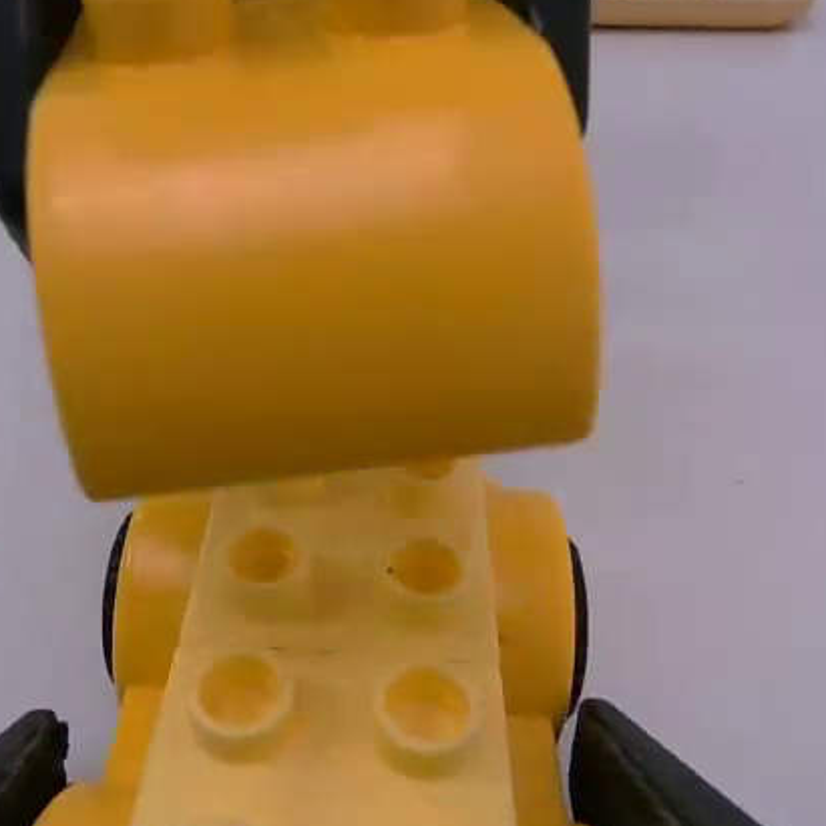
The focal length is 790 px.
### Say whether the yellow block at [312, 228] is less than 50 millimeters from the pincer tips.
No

